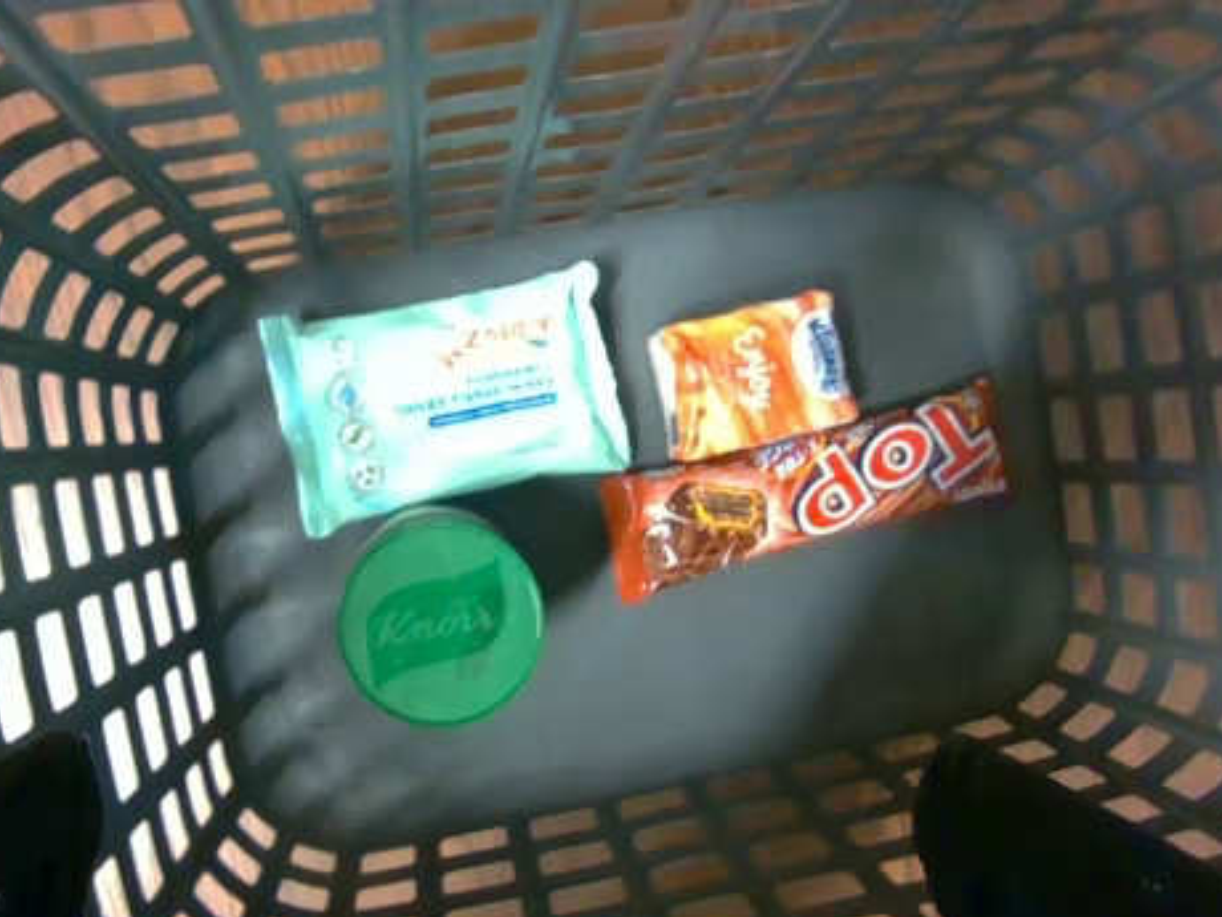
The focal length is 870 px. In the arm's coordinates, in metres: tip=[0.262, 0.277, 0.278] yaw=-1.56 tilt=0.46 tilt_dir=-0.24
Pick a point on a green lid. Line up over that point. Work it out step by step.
Green lid: at (444, 596)
Where the gripper would land: (427, 580)
Gap right in the picture ~ 0.005 m
Gap up in the picture ~ -0.005 m
Picture right, in the arm's axes = (cos(yaw), sin(yaw)) = (cos(-1.56), sin(-1.56)) = (0.011, -1.000)
Picture up, in the arm's axes = (-sin(yaw), cos(yaw)) = (1.000, 0.011)
Move = gap right * picture right + gap up * picture up = 0.005 * (0.011, -1.000) + (-0.005) * (1.000, 0.011) = (-0.005, -0.005) m
Goal = tip + move = (0.262, 0.277) + (-0.005, -0.005) = (0.257, 0.272) m
Length of the move = sqrt((-0.005)**2 + (-0.005)**2) = 0.007 m
Already lined up (within 0.02 m)? 0.007 < 0.02, so yes
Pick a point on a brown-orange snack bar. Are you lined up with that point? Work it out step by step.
Brown-orange snack bar: at (739, 506)
Where the gripper would land: (427, 580)
Gap right in the picture ~ 0.127 m
Gap up in the picture ~ 0.021 m
Picture right, in the arm's axes = (cos(yaw), sin(yaw)) = (cos(-1.56), sin(-1.56)) = (0.011, -1.000)
Picture up, in the arm's axes = (-sin(yaw), cos(yaw)) = (1.000, 0.011)
Move = gap right * picture right + gap up * picture up = 0.127 * (0.011, -1.000) + 0.021 * (1.000, 0.011) = (0.022, -0.127) m
Goal = tip + move = (0.262, 0.277) + (0.022, -0.127) = (0.284, 0.150) m
Length of the move = sqrt(0.022**2 + (-0.127)**2) = 0.129 m
Lined up (within 0.02 m)? 0.129 >= 0.02, so no
